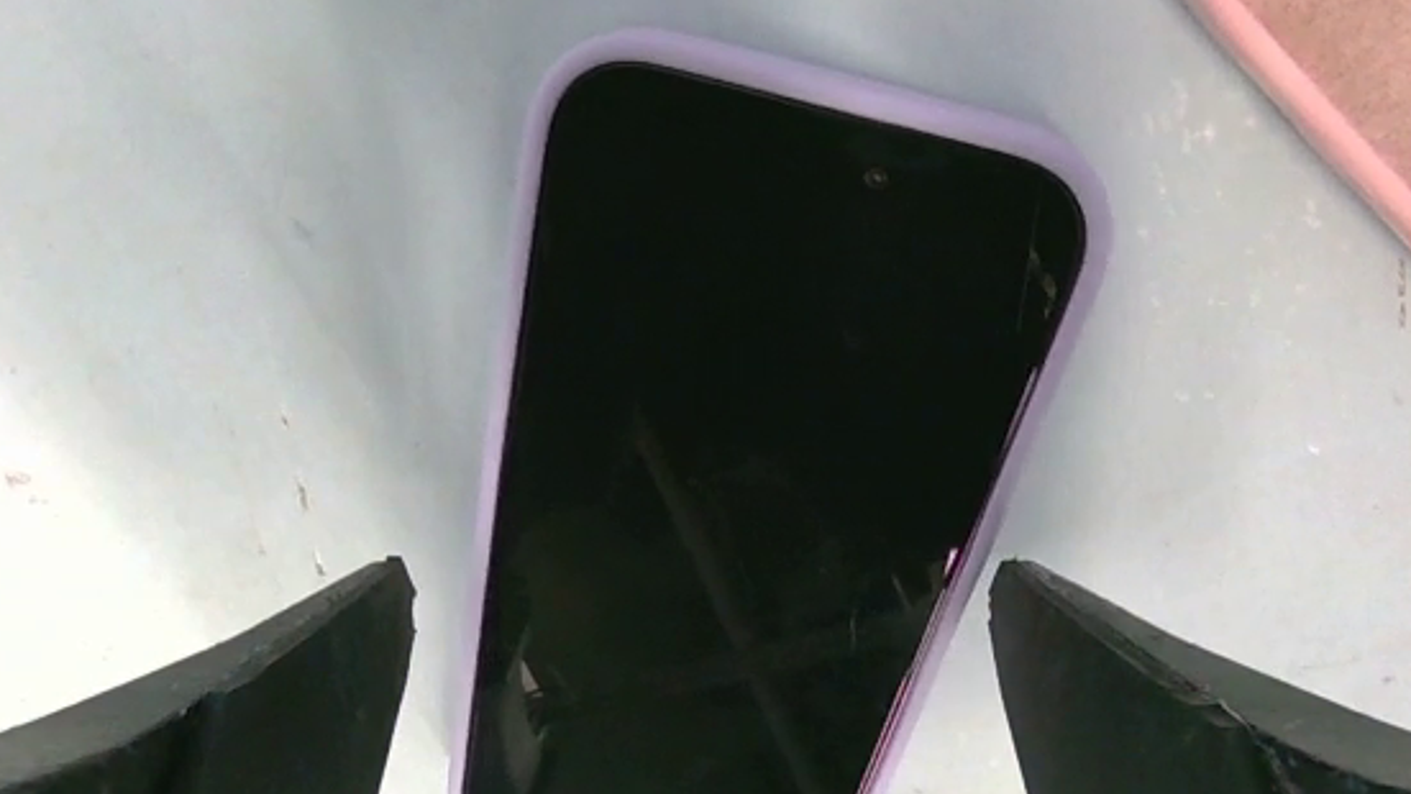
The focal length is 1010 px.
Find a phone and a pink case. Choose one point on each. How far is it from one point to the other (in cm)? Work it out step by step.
Phone: pixel (802, 280), depth ≈ 13.7 cm
Pink case: pixel (705, 57), depth ≈ 13.1 cm
Gap across the image ≈ 3.1 cm
Depth gap = 13.7 − 13.1 = 0.6 cm
Straight-line distance = √(gap across the image² + depth gap²) = √(3.1² + 0.6²) = 3.2 cm
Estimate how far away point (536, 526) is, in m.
0.163
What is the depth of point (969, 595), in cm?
16.2
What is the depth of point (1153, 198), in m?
0.132
